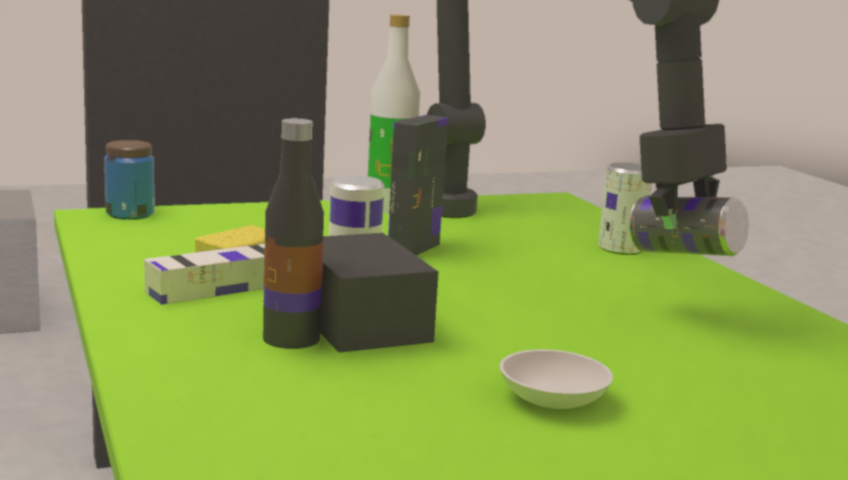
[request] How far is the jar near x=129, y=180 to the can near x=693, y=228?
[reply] Roughly 0.79 m.
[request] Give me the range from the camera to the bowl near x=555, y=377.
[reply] Roughly 1.05 m.
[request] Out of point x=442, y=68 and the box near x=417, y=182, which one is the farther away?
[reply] Point x=442, y=68.
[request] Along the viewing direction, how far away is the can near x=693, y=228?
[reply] Roughly 1.19 m.
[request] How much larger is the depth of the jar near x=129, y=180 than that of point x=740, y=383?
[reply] Roughly 0.44 m.
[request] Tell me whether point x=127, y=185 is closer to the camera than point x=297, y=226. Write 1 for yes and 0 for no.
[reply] 0
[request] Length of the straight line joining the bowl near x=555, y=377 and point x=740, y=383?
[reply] Roughly 0.19 m.
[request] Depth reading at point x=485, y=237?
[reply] Roughly 1.56 m.
